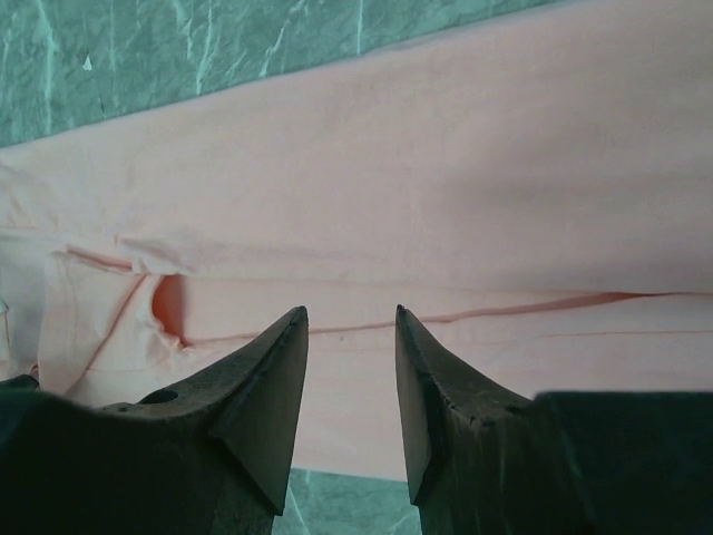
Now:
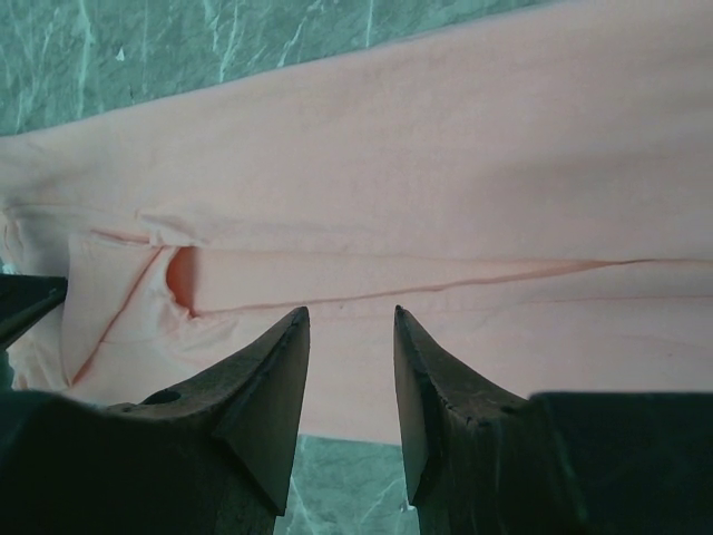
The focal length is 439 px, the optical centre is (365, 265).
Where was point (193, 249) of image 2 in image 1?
[179, 277]
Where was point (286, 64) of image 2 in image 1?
[270, 73]
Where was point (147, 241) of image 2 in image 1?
[130, 267]
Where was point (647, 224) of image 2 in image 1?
[680, 252]
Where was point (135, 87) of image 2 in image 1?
[105, 99]
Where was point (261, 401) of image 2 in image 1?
on the gripper
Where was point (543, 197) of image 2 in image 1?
[561, 222]
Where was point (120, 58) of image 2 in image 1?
[88, 67]
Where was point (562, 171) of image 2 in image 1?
[582, 192]
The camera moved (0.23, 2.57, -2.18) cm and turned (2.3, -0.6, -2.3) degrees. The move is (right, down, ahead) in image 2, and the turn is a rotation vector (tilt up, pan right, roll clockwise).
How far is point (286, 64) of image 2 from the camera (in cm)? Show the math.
Same point in image 1: (270, 73)
Lens distortion: small
Without the rotation = (270, 73) rotated by (-2.3, 0.6, 2.3) degrees = (284, 91)
Parallax in y = 91 - 64 = 27 px
Pixels from centre = 91 - 265 = -174 px
Depth = (focal length · move down - pixels from centre · move ahead) / parallax = (439 · 2.57 - (-174) · (-2.18)) / 27 = (1128.23 - 379.32) / 27 = 748.91 / 27 = 27.7 cm
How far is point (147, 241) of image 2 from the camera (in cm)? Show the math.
Same point in image 1: (130, 267)
Lens distortion: small
Without the rotation = (130, 267) rotated by (-2.3, 0.6, 2.3) degrees = (136, 275)
Parallax in y = 275 - 241 = 34 px
Pixels from centre = 275 - 265 = 10 px
Depth = (focal length · move down - pixels from centre · move ahead) / parallax = (439 · 2.57 - 10 · (-2.18)) / 34 = (1128.23 - (-21.8)) / 34 = 1150.03 / 34 = 33.8 cm
